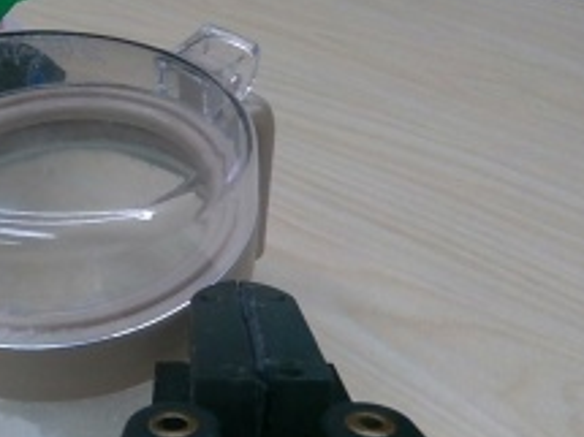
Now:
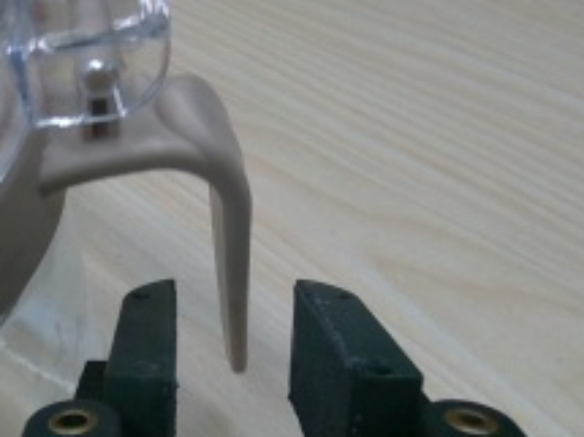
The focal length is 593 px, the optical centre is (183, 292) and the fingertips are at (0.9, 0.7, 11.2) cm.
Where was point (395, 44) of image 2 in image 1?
[335, 123]
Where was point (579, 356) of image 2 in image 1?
[511, 370]
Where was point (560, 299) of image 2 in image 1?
[492, 326]
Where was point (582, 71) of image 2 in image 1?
[485, 137]
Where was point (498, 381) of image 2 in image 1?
[453, 396]
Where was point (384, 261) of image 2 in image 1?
[352, 308]
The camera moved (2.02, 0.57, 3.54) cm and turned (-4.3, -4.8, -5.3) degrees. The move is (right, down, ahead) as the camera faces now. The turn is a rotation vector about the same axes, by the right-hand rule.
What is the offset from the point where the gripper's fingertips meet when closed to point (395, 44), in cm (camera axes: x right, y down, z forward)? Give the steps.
Same point in image 1: (335, 123)
Lens distortion: small
With the camera's turn undone = (335, 123) rotated by (4.3, 4.8, 5.3) degrees = (412, 87)
Disparity in y = 87 − 44 = 43 px
Pixels from centre = 87 − 292 = -205 px
Depth = (focal length × move down − pixels from centre × move ahead) ÷ disparity = (593 × 0.57 − (-205) × 3.54) ÷ 43 = (338.01 − (-725.7)) ÷ 43 = 1063.71 ÷ 43 = 24.7 cm
Right of the camera = (x − centre x) × depth ÷ focal length = (395 − 183) × 24.7 ÷ 593 = 8.8 cm
Down from the camera = (y − centre y) × depth ÷ focal length = (44 − 292) × 24.7 ÷ 593 = -10.3 cm
Offset = (right, down, depth) − fingertips = (8.8, -10.3, 24.7) − (0.9, 0.7, 11.2) = (7.9, -11.0, 13.5) cm
Is that point where the fingertips would close? no
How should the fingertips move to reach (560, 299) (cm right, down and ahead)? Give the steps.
Same point in image 1: (492, 326)
Lens distortion: small
With the camera's turn undone = (492, 326) rotated by (4.3, 4.8, 5.3) degrees = (554, 314)
Disparity in y = 314 − 299 = 15 px
Pixels from centre = 314 − 292 = 22 px
Depth = (focal length × move down − pixels from centre × move ahead) ÷ disparity = (593 × 0.57 − 22 × 3.54) ÷ 15 = (338.01 − 77.88) ÷ 15 = 260.13 ÷ 15 = 17.3 cm
Right of the camera = (x − centre x) × depth ÷ focal length = (560 − 183) × 17.3 ÷ 593 = 11.0 cm
Down from the camera = (y − centre y) × depth ÷ focal length = (299 − 292) × 17.3 ÷ 593 = 0.2 cm
Offset = (right, down, depth) − fingertips = (11.0, 0.2, 17.3) − (0.9, 0.7, 11.2) = (10.1, -0.5, 6.1) cm
Is that point where the fingertips would close? no
